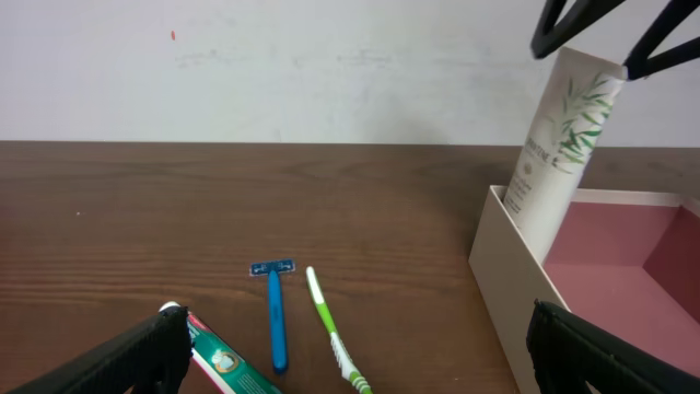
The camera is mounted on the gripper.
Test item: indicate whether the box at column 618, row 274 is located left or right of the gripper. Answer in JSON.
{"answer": "right"}
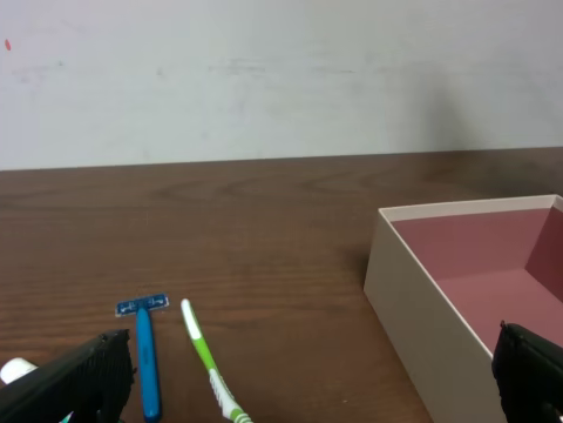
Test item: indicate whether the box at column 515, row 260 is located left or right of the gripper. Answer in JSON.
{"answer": "right"}
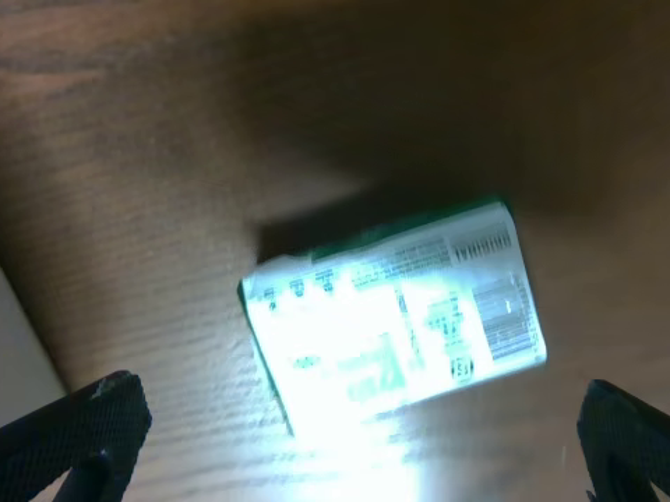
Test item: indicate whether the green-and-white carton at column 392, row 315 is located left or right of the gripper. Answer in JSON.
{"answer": "right"}
